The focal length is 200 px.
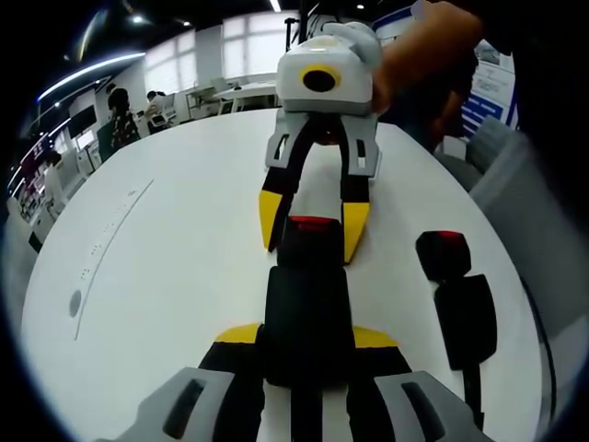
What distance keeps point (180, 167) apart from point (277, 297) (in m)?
0.32

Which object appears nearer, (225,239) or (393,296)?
(393,296)

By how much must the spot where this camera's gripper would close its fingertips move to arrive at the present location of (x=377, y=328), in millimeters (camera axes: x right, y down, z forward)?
(49, 8, 9)

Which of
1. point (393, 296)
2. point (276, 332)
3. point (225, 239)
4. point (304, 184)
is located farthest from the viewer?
point (304, 184)

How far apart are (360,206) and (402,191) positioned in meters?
0.13

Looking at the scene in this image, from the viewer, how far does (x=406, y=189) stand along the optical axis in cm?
24.2

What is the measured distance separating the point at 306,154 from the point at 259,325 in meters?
0.15

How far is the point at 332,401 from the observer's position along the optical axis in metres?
0.09

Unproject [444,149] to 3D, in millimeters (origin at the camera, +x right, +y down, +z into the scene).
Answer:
(1036, -650, 1071)

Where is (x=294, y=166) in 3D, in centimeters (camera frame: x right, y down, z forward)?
(-0.9, -6.2, 16.2)

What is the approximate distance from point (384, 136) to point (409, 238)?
32.7 centimetres

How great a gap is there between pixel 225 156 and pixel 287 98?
8.42 inches

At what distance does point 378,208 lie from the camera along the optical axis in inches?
8.30

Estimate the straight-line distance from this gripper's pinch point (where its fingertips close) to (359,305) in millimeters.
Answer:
44

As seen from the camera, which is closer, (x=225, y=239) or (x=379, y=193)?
(x=225, y=239)

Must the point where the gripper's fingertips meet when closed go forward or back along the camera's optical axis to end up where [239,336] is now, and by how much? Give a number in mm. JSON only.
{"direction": "back", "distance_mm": 26}

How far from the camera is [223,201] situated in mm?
216

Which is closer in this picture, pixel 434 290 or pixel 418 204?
pixel 434 290

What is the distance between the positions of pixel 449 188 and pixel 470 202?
4.6 centimetres

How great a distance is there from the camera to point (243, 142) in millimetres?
342

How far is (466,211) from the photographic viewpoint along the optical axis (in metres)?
0.22

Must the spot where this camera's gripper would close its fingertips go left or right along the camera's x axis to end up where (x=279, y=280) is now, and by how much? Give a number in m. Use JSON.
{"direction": "left", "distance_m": 0.020}

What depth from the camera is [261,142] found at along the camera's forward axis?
336mm

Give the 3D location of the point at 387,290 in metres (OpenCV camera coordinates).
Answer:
(0.067, 0.043, 0.145)

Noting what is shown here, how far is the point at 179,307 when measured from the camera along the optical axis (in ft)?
0.42

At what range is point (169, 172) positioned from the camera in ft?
0.91

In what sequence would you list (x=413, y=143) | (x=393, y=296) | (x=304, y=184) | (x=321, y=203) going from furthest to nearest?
(x=413, y=143)
(x=304, y=184)
(x=321, y=203)
(x=393, y=296)
